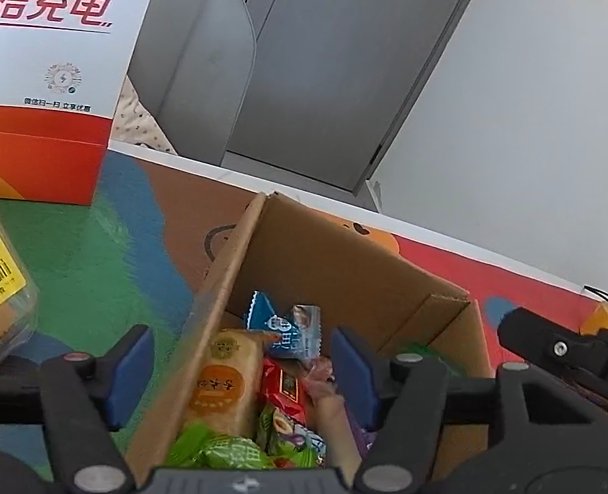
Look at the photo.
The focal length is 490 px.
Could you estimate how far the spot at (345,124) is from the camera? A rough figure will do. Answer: 206 centimetres
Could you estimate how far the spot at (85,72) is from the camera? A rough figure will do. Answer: 28 centimetres
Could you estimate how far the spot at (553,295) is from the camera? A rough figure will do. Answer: 63 centimetres
